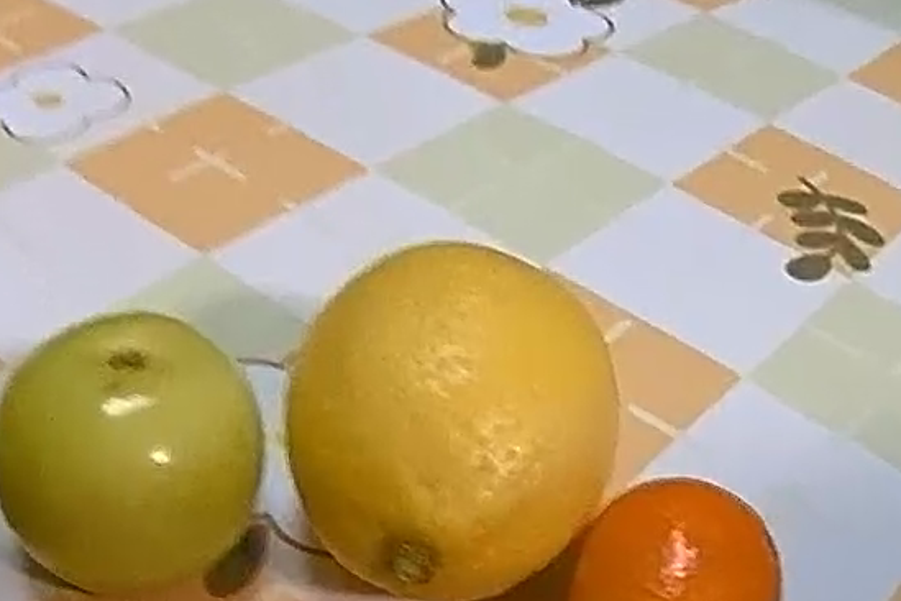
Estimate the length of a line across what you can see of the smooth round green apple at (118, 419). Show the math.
Physical span ≈ 4.6 cm
Edges: (93, 318), (161, 591)
Apparent span = √((161 - 93)² + (591 - 318)²) = 281 px
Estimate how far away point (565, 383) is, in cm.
19.7
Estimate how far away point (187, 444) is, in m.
0.187
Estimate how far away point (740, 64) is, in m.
0.384
